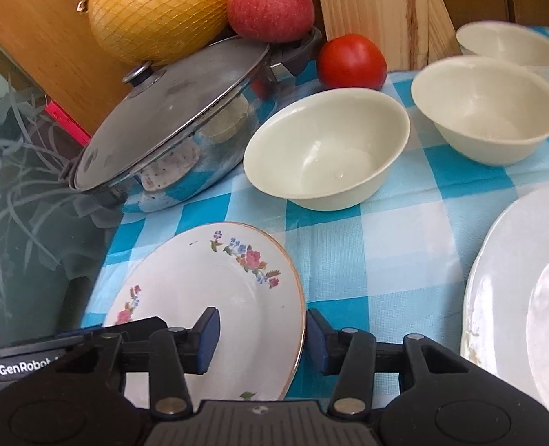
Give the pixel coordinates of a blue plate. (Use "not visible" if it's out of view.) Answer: not visible
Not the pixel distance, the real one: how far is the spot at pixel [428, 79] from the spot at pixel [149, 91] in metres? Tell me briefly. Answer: Approximately 0.245 meters.
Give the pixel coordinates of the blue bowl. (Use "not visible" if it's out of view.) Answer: not visible
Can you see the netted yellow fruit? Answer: Yes
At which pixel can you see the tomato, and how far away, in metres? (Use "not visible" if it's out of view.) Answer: [352, 62], 0.242 meters
